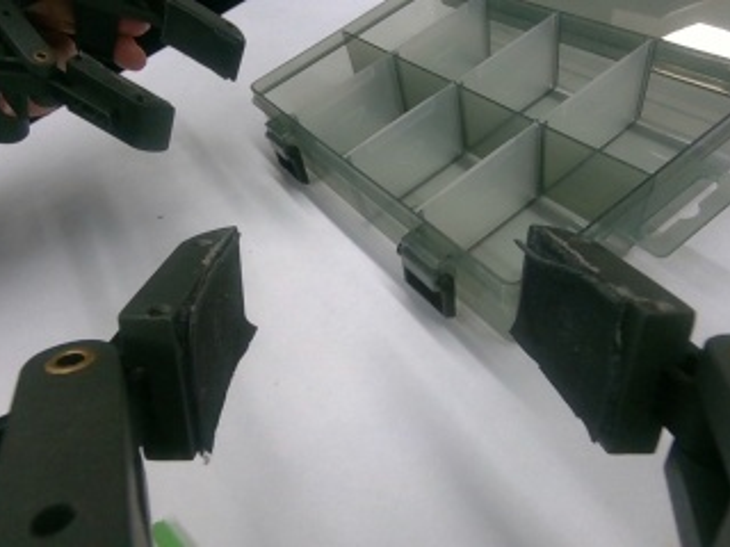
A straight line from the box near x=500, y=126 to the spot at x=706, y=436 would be 0.175 m long.
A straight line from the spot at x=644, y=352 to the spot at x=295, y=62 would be 0.257 m long.
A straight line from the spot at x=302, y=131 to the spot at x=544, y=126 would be 0.109 m long.
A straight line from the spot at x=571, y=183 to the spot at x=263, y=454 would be 0.162 m long.
